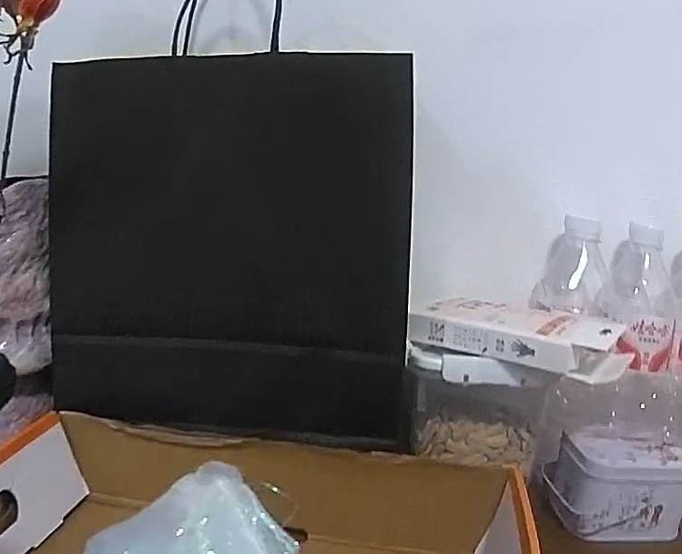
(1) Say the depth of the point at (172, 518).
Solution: 4.8 in
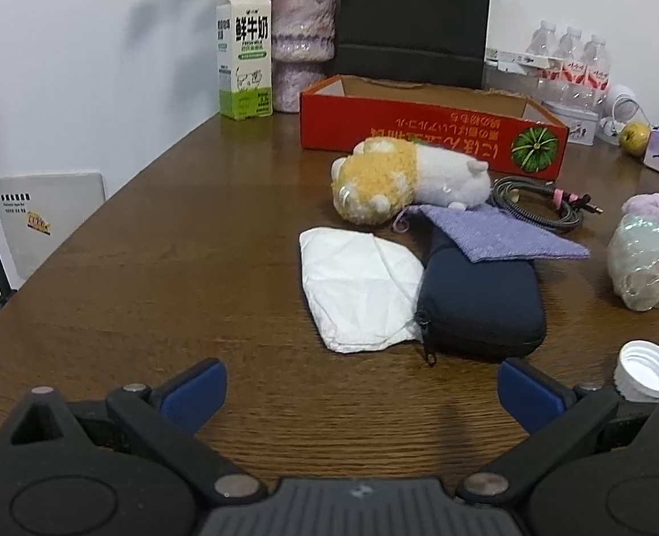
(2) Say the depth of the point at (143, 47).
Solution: 30.0 in
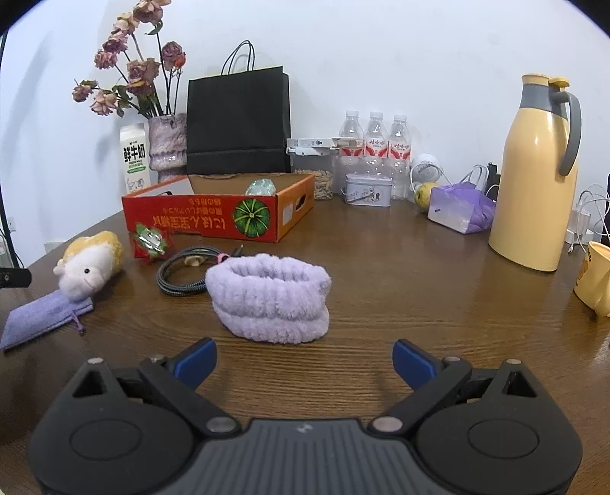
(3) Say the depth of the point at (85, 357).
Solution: 7.4 in
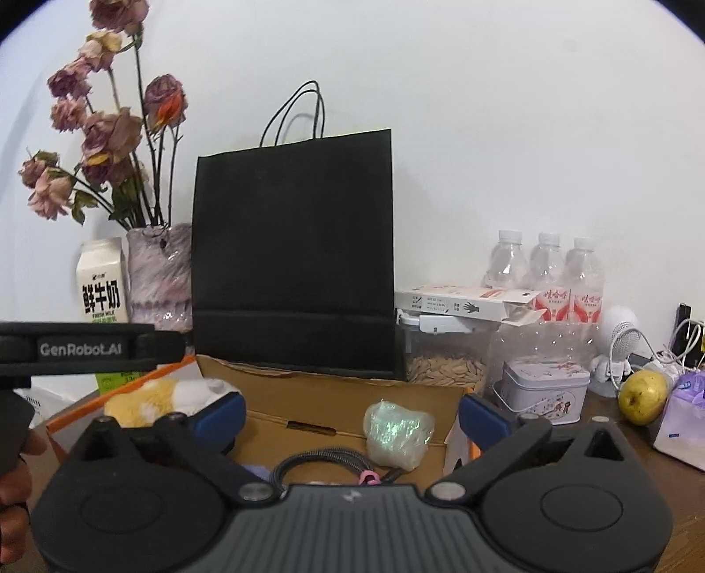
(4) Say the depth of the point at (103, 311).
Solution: 14.2 in
